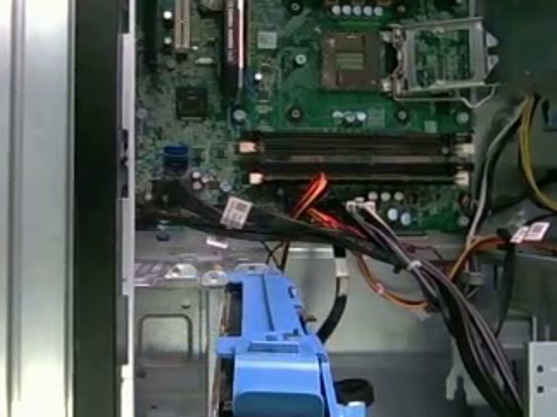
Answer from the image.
<question>From where the camera stands, is the spot at (288, 311) or the spot at (7, 43) closer?</question>
<answer>The spot at (288, 311)</answer>
<question>How far away from the viewer does the spot at (175, 333) sit? In millimeters, please.</question>
<answer>Roughly 475 millimeters</answer>
<question>Which is closest to the camera between the spot at (475, 324) and the spot at (81, 81)?</question>
<answer>The spot at (81, 81)</answer>
<question>What distance is the spot at (59, 316) from the camera at? In millimeters, please.</question>
<answer>Roughly 461 millimeters</answer>
<question>What's the 3D distance the spot at (469, 281) to the spot at (81, 81)? In millimeters, please.</question>
<answer>Roughly 287 millimeters</answer>
<question>How far away does the spot at (469, 281) sit from the point where this was shot? In millimeters, please.</question>
<answer>Roughly 461 millimeters</answer>
